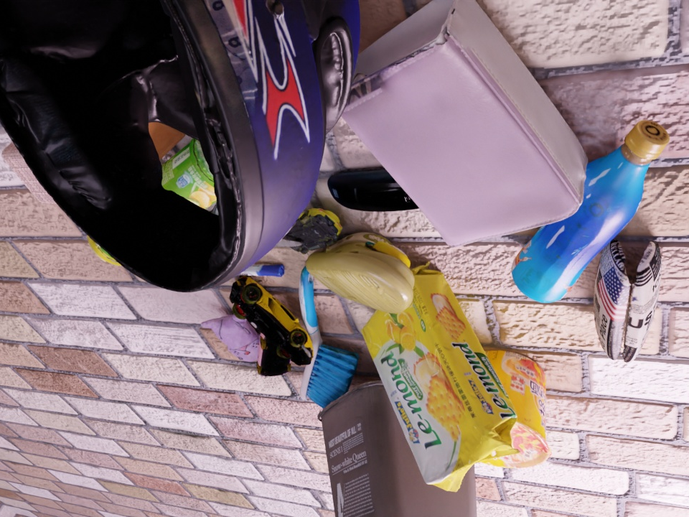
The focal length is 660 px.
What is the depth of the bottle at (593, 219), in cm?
61.8
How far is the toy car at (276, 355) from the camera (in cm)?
99.8
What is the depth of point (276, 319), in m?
0.89
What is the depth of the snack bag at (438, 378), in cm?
78.2
